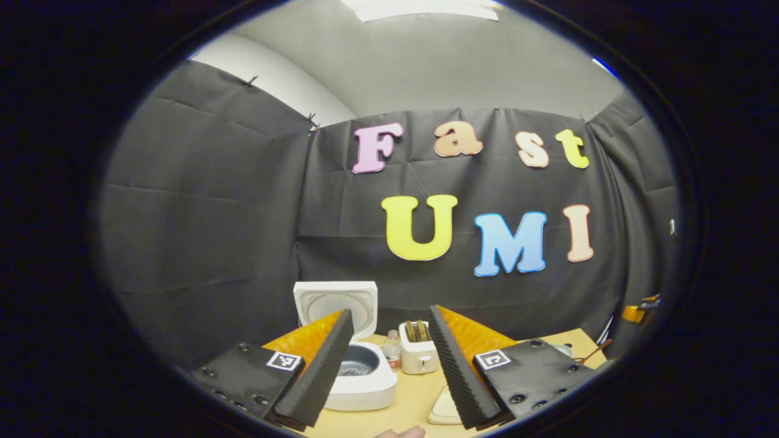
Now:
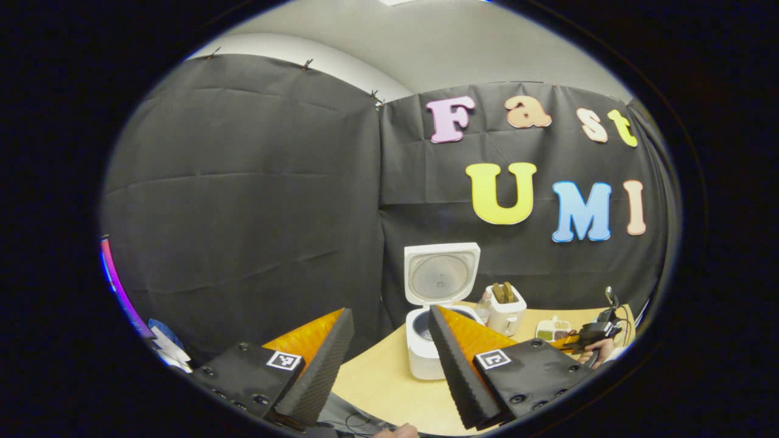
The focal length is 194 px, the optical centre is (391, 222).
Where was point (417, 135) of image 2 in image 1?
[340, 164]
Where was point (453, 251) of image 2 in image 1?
[347, 290]
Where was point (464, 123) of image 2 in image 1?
[388, 152]
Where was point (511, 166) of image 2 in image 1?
[430, 199]
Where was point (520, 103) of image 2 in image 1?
[451, 130]
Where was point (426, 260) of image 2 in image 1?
[318, 297]
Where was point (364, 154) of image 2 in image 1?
[285, 182]
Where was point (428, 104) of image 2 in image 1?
[357, 131]
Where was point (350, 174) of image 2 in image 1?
[266, 201]
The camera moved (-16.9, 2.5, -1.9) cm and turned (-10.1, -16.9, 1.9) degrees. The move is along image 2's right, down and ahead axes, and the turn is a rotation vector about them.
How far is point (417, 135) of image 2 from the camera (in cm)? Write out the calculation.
Match in image 1: (340, 164)
Lens distortion: too large to triangulate
Depth by eye: about 111.7 cm
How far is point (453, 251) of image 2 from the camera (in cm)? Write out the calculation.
Match in image 1: (347, 290)
Lens distortion: too large to triangulate
Depth by eye: about 62.2 cm
